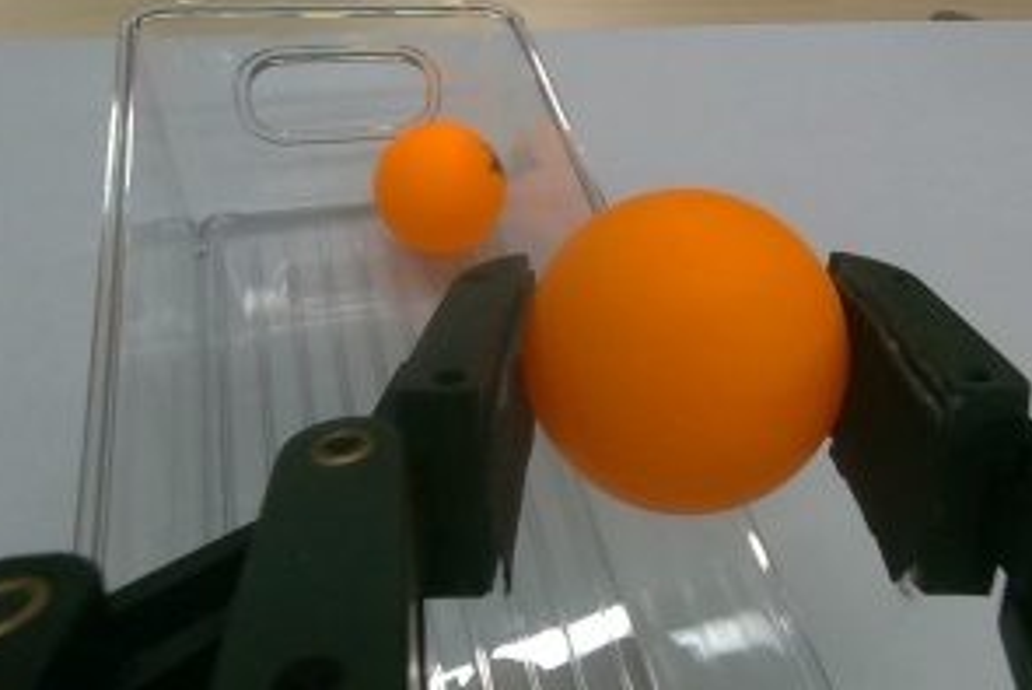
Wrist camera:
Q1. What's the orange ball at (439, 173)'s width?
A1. 3.8 cm

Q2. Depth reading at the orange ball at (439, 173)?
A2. 22.2 cm

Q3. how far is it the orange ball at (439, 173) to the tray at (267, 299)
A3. 6.4 cm

